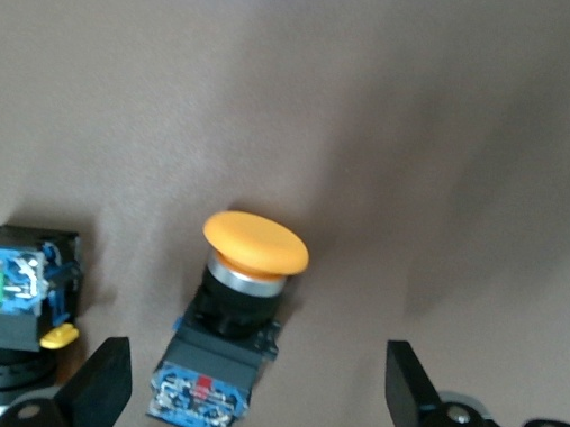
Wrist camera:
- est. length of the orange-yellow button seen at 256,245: 4 centimeters.
